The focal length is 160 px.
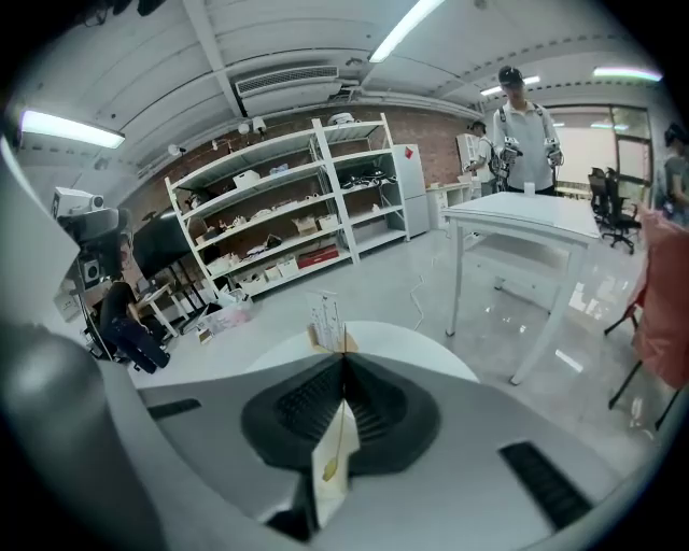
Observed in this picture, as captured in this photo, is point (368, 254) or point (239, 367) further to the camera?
point (368, 254)

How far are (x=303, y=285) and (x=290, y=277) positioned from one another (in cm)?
20.9

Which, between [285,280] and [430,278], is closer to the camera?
[430,278]

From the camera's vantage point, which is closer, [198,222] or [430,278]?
[430,278]

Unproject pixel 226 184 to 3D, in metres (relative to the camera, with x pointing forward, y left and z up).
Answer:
(1.948, 1.787, 1.363)

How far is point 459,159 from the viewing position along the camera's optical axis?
302.0 centimetres

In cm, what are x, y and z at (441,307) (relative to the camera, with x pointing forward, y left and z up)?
(115.3, -75.8, -25.5)

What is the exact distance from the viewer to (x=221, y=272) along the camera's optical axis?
5.861ft

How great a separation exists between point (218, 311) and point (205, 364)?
0.602 m

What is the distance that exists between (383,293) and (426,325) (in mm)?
552

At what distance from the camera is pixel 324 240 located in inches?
105.94

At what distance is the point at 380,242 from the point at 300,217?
132.1 centimetres

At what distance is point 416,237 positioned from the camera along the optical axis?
8.600ft

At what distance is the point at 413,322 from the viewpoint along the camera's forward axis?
1116mm

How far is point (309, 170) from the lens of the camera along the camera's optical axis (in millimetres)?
1877

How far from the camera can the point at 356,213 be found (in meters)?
2.577

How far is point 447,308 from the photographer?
3.685ft

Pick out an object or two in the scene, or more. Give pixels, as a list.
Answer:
- brick wall (431,111)
